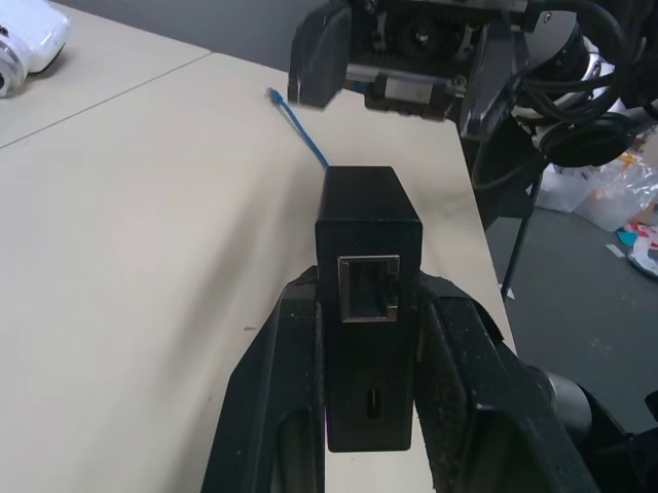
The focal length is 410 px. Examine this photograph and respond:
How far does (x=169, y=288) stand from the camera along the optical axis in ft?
0.748

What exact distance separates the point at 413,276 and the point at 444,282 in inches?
0.44

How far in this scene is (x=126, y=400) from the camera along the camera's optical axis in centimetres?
17.4

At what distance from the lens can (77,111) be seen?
14.07 inches

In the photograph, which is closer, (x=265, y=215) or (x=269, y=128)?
(x=265, y=215)

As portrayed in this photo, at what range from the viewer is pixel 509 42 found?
0.123 m

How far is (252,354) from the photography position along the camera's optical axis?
6.8 cm

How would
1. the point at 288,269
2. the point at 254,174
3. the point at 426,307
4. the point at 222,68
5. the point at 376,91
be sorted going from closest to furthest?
the point at 426,307 < the point at 376,91 < the point at 288,269 < the point at 254,174 < the point at 222,68

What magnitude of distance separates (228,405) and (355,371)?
3.1 cm

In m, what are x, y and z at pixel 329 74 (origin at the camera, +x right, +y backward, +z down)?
(0.000, -0.130, -0.056)

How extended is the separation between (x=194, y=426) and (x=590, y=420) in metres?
0.338

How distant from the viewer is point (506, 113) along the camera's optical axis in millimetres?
115

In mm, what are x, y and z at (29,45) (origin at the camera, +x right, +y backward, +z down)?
(-249, -333, -169)

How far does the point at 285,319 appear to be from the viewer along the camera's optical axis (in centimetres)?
7.3

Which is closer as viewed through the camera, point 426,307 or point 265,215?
point 426,307

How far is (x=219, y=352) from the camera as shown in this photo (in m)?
0.203

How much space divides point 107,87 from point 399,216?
16.97 inches

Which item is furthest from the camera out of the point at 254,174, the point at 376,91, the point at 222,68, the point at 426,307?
the point at 222,68

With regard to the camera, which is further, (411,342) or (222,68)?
(222,68)

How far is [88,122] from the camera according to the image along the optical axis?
348mm

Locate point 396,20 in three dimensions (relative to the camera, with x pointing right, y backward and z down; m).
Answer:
(0.025, -0.147, -0.084)

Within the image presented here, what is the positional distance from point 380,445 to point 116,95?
0.427 m

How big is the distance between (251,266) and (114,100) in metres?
0.258
